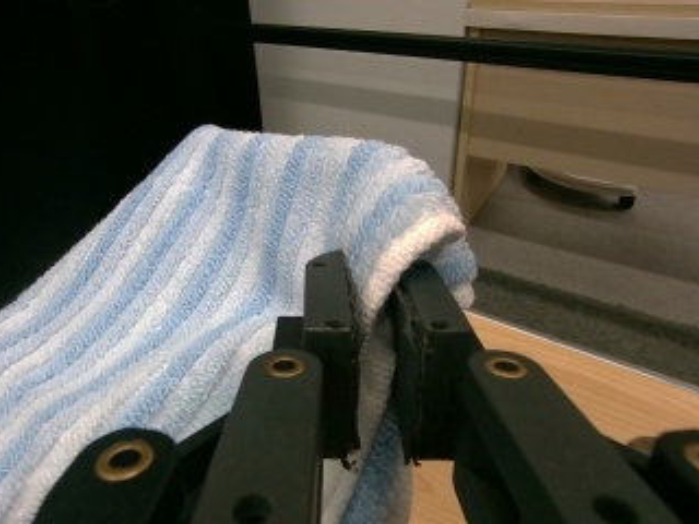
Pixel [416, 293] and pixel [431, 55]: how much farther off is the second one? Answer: approximately 90.3 cm
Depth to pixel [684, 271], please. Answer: approximately 143.3 cm
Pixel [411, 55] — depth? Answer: approximately 101.3 cm
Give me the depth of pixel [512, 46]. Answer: approximately 90.6 cm
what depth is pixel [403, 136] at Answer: approximately 144.0 cm
